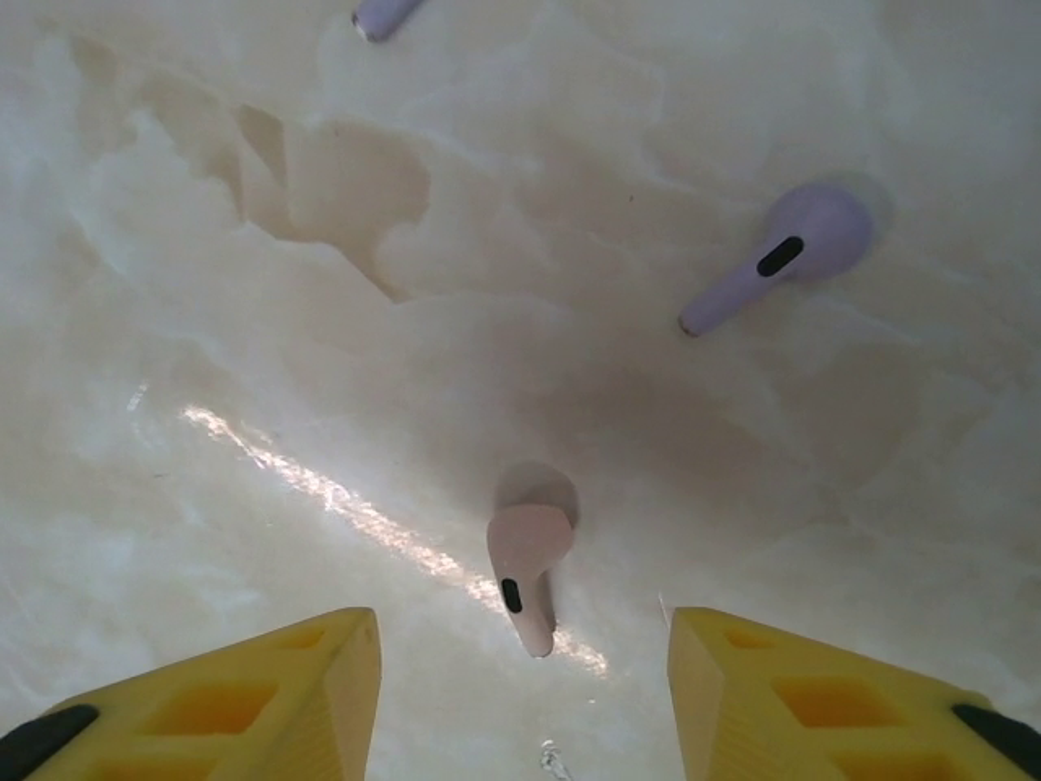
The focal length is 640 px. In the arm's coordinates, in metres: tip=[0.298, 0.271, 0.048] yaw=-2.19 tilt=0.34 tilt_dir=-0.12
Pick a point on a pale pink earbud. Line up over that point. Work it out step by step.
Pale pink earbud: at (529, 536)
Going straight down, the gripper lands at: (548, 560)
Error right in the picture ≈ -0.003 m
Error up in the picture ≈ 0.005 m
Picture right, in the arm's axes = (cos(yaw), sin(yaw)) = (cos(-2.19), sin(-2.19)) = (-0.580, -0.814)
Picture up, in the arm's axes = (-sin(yaw), cos(yaw)) = (0.814, -0.580)
Move = error right × picture right + error up × picture up = -0.003 × (-0.580, -0.814) + 0.005 × (0.814, -0.580) = (0.006, 0.000) m
Target = tip + move = (0.298, 0.271) + (0.006, 0.000) = (0.304, 0.271) m
Distance to move = √(0.006² + 0.000²) = 0.006 m
Lined up to begin with (within 0.02 m)? 0.006 < 0.02, so yes
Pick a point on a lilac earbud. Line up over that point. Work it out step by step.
Lilac earbud: at (822, 228)
Going straight down, the gripper lands at: (548, 560)
Error right in the picture ≈ 0.044 m
Error up in the picture ≈ 0.061 m
Picture right, in the arm's axes = (cos(yaw), sin(yaw)) = (cos(-2.19), sin(-2.19)) = (-0.580, -0.814)
Picture up, in the arm's axes = (-sin(yaw), cos(yaw)) = (0.814, -0.580)
Move = error right × picture right + error up × picture up = 0.044 × (-0.580, -0.814) + 0.061 × (0.814, -0.580) = (0.024, -0.071) m
Target = tip + move = (0.298, 0.271) + (0.024, -0.071) = (0.322, 0.200) m
Distance to move = √(0.024² + (-0.071)²) = 0.075 m
Lined up to begin with (within 0.02 m)? 0.075 ≥ 0.02, so no
